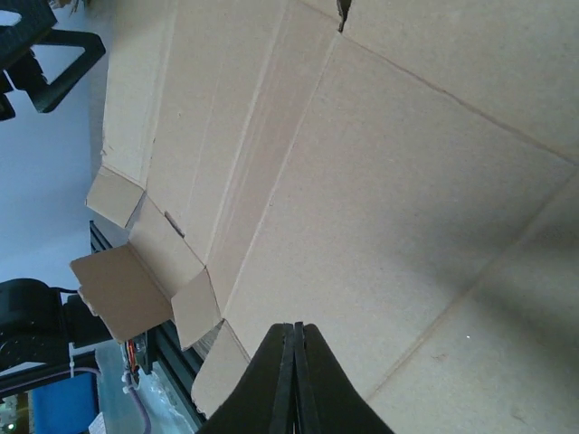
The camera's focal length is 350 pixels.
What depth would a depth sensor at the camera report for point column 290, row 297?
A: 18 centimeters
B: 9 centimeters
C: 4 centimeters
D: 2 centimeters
A
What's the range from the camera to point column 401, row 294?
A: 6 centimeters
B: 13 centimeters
B
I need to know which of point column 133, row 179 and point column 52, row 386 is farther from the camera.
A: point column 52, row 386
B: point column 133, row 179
A
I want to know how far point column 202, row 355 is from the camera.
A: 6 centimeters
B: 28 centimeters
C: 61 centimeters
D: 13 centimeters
B
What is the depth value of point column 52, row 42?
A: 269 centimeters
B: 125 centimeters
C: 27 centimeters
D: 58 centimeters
C
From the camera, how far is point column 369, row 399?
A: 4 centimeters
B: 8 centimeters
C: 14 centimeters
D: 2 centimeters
C
